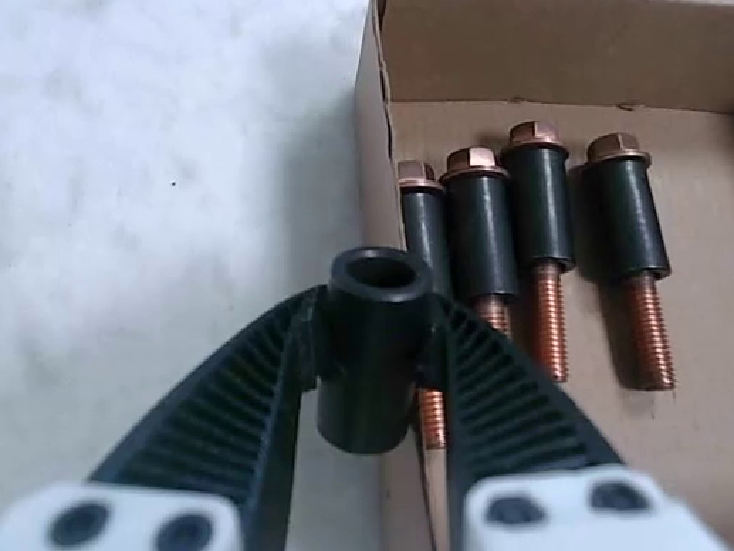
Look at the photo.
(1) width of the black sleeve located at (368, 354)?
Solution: Approximately 2.1 centimetres
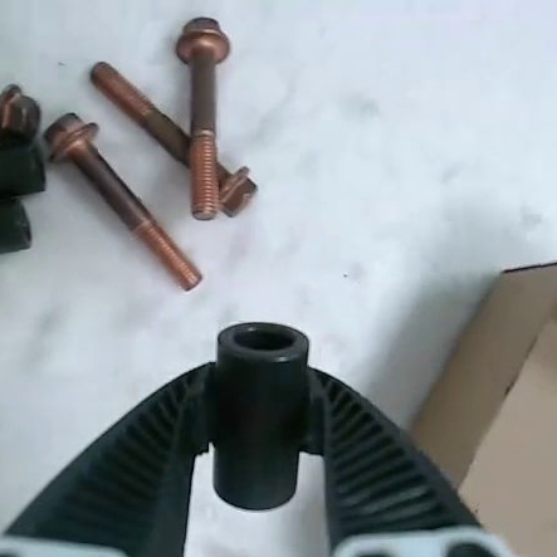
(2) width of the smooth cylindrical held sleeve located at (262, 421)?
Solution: Approximately 2.0 centimetres
